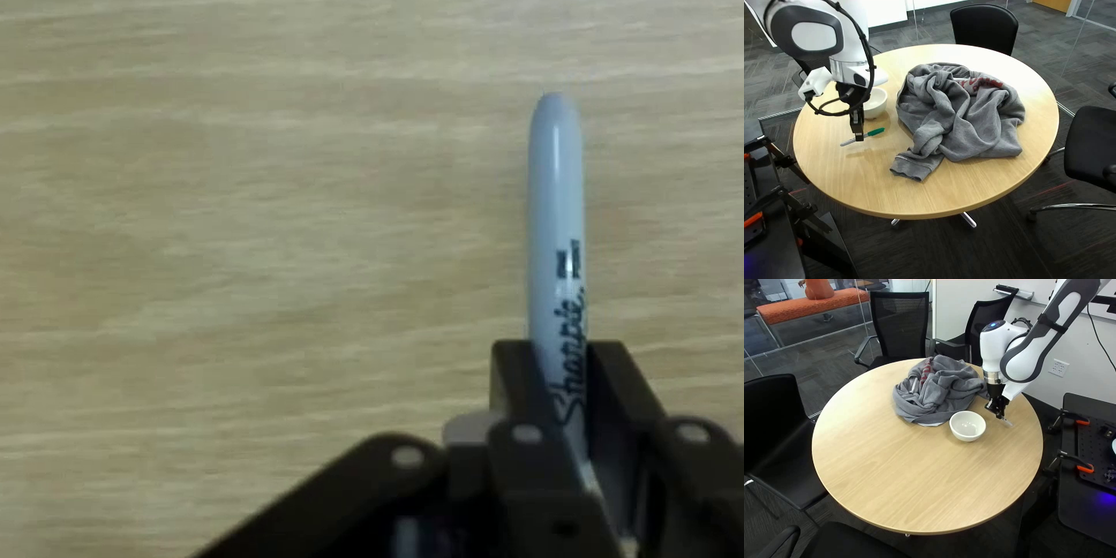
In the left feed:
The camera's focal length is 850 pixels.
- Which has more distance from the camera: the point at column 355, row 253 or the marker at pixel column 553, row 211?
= point at column 355, row 253
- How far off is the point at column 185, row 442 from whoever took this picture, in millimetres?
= 215
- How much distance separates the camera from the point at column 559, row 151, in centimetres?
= 16.8
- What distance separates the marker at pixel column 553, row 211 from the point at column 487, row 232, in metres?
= 0.032
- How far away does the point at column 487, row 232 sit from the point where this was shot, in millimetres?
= 199
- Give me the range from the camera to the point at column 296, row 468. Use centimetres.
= 21.1
